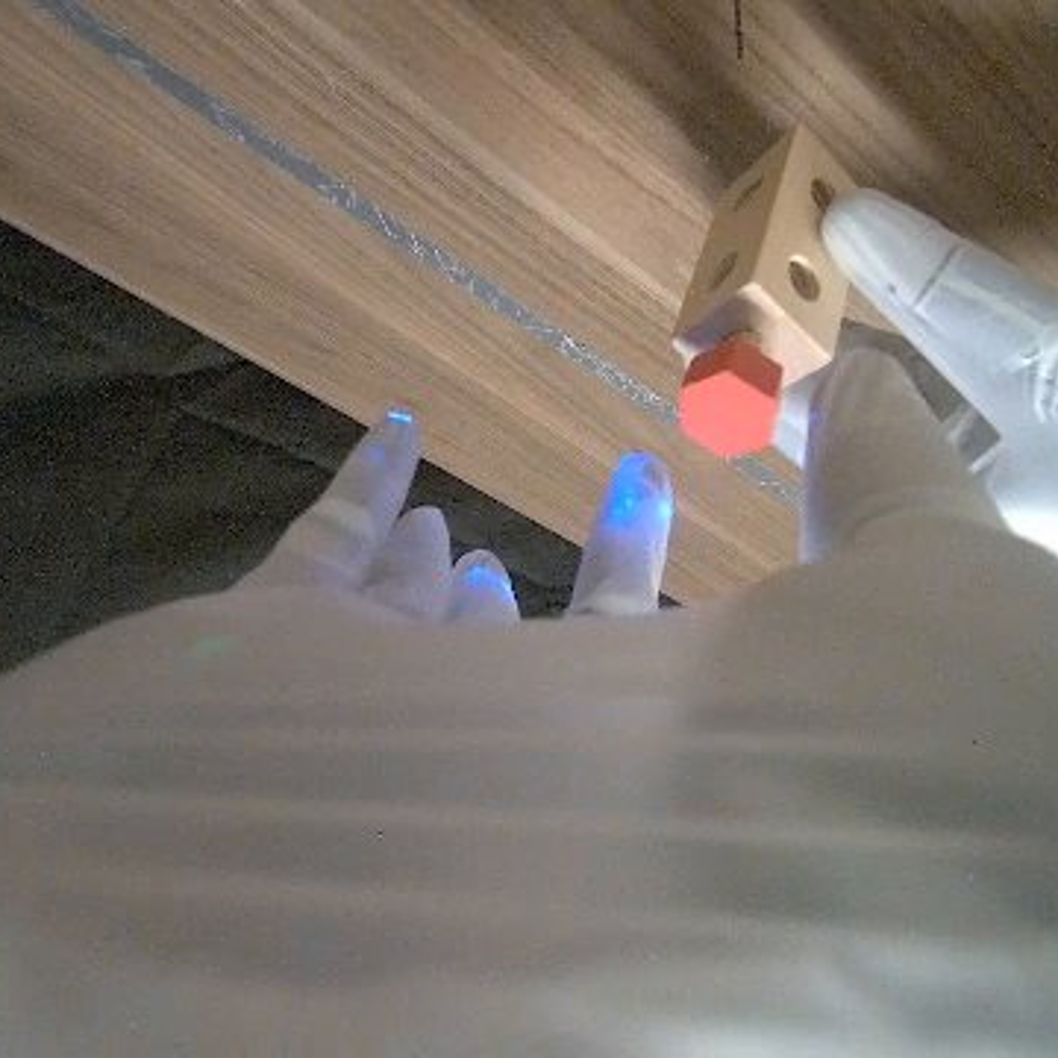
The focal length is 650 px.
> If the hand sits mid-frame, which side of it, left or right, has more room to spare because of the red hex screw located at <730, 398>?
left
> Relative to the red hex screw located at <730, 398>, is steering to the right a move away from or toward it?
toward
